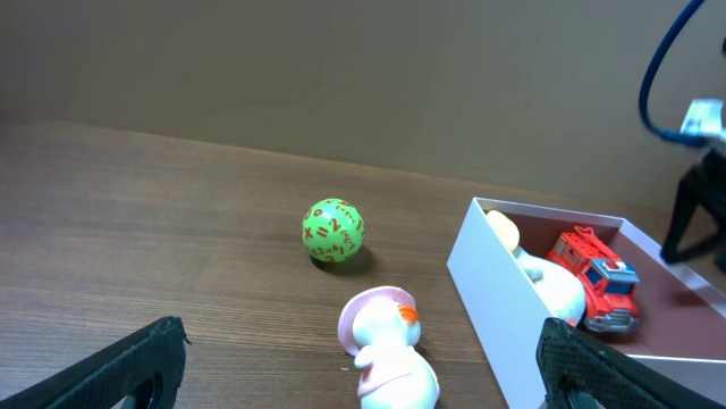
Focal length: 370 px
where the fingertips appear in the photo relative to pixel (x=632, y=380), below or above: above
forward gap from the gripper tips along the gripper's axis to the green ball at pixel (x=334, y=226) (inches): 9.3
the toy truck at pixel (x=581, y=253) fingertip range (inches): 14.3
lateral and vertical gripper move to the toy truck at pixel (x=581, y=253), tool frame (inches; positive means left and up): (-8.8, -5.5)
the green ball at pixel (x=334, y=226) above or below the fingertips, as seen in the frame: above
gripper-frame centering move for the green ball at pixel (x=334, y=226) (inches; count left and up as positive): (1.1, -4.0)
